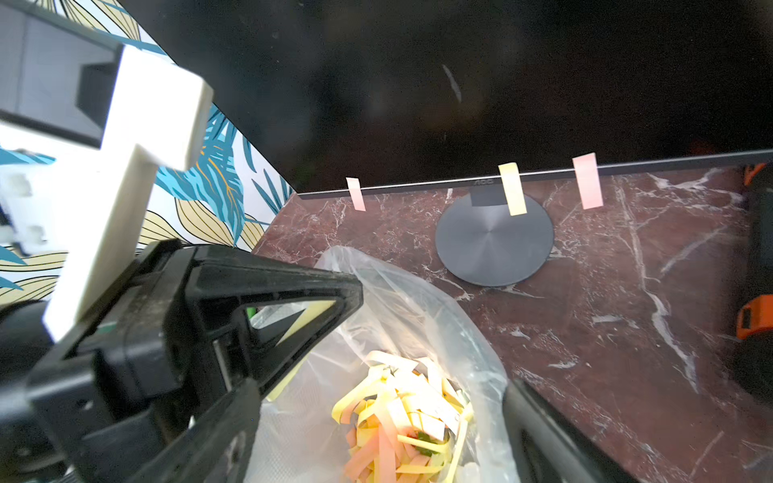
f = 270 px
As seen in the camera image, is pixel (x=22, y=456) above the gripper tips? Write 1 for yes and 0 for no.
0.

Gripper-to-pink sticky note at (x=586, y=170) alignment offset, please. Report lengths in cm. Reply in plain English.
Just 22.6 centimeters to the right and 1.6 centimeters up.

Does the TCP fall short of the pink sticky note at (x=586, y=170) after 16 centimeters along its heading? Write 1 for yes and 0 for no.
1

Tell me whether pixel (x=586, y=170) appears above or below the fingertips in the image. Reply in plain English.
Pixel (x=586, y=170) appears above the fingertips in the image.

